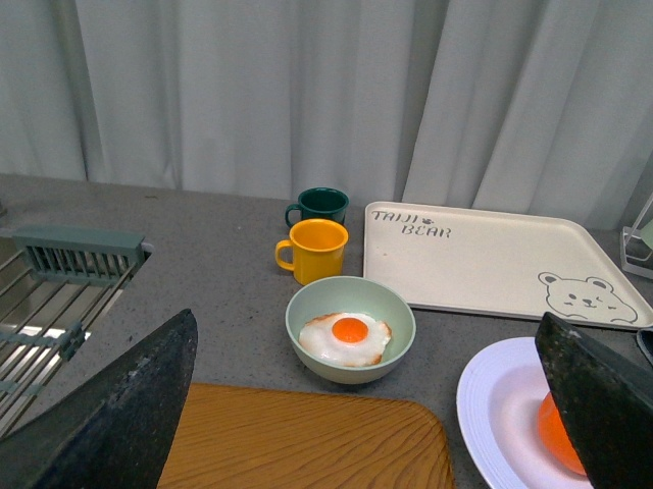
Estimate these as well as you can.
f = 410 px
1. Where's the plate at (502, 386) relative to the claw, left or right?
My answer: right.
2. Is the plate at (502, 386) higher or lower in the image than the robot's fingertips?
In the image, the plate at (502, 386) appears lower than the robot's fingertips.
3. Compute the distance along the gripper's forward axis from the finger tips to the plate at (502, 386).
0.203 metres.
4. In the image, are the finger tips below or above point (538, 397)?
The finger tips appear above point (538, 397) in the image.
